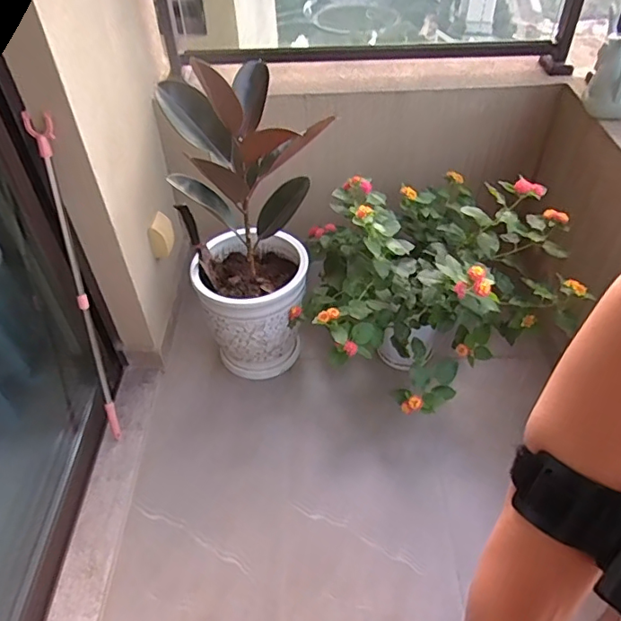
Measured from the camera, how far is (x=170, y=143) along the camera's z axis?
142.9 centimetres

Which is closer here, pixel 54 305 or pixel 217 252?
pixel 54 305

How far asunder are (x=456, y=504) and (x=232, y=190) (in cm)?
86.9

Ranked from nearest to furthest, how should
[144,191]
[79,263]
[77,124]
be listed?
[77,124] → [79,263] → [144,191]

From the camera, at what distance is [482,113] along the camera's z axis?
52.01 inches

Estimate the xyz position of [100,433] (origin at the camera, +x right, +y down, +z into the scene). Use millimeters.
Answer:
(-531, 312, 1356)

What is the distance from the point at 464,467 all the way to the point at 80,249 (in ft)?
3.390

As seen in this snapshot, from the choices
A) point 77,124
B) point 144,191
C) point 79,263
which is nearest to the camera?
point 77,124

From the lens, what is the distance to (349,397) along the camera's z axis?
4.695 ft

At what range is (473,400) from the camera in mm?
1377

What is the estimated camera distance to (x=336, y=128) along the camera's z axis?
139.5 cm

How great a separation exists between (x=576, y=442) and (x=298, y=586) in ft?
3.403

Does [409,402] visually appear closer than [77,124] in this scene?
No

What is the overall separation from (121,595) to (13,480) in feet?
1.404

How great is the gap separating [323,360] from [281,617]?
2.071 feet

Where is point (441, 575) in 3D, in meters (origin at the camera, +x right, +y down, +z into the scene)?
(0.280, 0.568, 1.146)

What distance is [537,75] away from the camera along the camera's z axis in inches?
49.95

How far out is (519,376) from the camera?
1356mm

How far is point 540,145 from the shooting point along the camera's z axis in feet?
4.407

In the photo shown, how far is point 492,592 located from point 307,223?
136.4 cm

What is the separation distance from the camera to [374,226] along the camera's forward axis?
118.8 centimetres

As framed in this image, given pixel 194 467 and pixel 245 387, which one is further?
pixel 245 387

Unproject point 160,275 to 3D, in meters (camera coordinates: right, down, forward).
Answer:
(-0.401, -0.092, 1.430)
